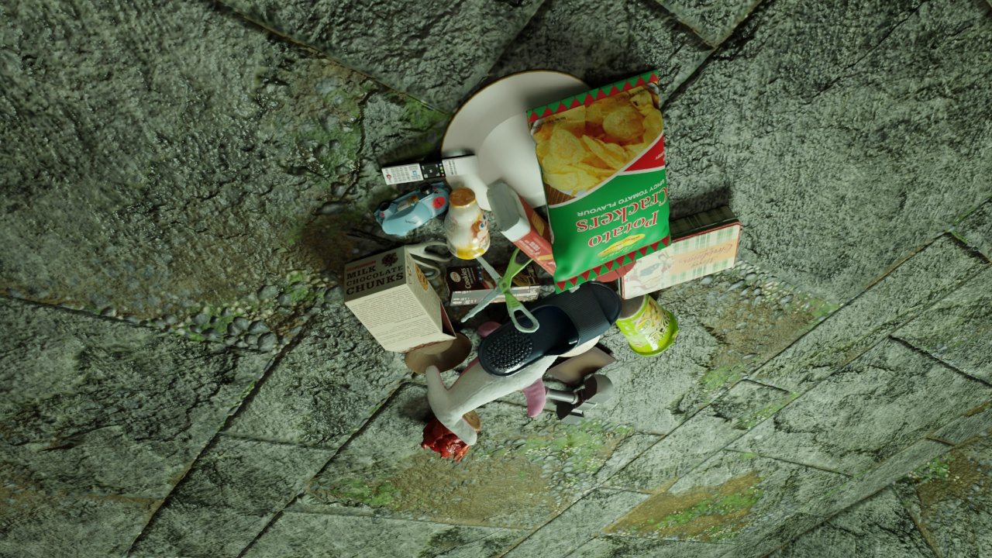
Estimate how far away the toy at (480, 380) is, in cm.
122.3
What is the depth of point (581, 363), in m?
1.371
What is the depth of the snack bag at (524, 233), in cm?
101.8
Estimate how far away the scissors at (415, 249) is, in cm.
103.8
